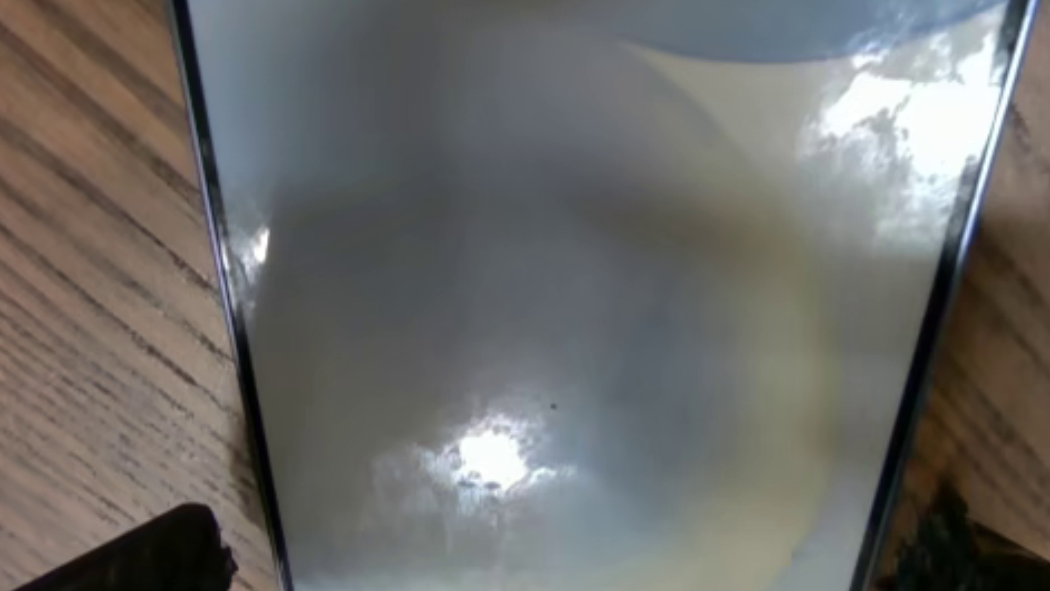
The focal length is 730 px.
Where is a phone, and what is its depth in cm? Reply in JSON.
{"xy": [600, 114], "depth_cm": 6.5}
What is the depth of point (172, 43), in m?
0.074
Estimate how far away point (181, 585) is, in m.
0.086
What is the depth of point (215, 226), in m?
0.075
